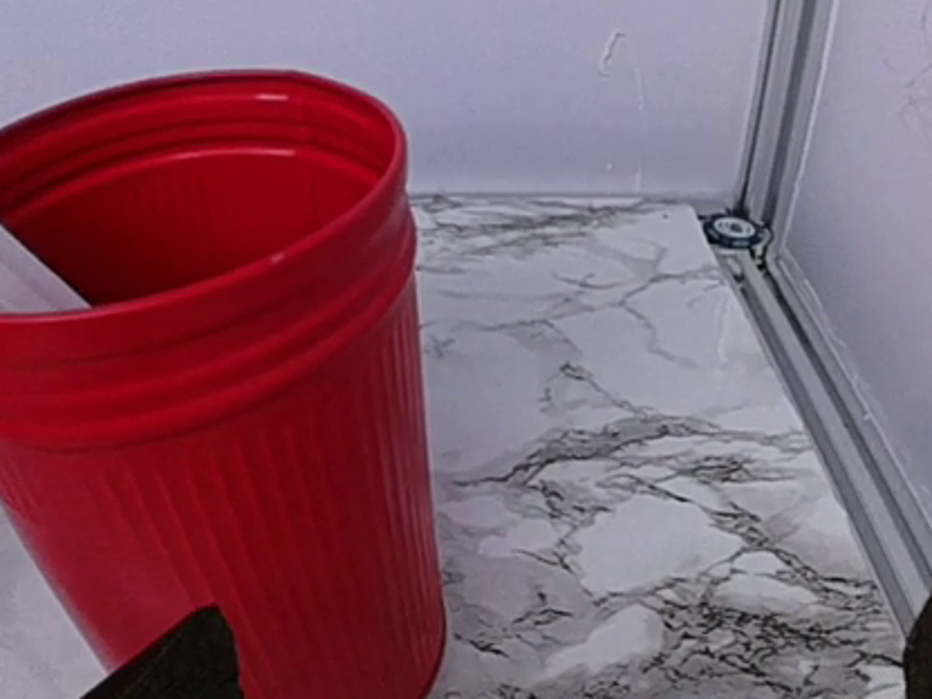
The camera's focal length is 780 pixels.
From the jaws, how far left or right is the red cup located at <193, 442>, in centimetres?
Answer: left: 5.7 cm
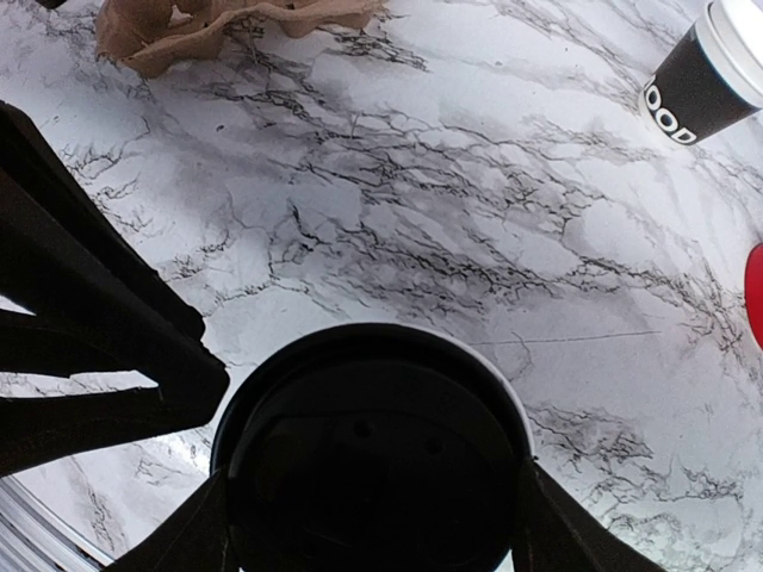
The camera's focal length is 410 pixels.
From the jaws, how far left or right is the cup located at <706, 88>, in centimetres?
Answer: right: 23.9 cm
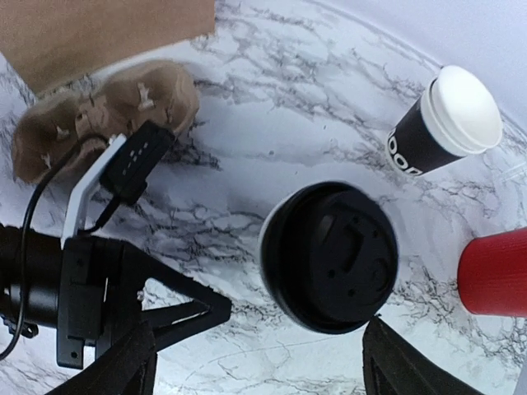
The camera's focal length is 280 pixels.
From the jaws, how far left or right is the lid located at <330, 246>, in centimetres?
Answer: right: 3.7 cm
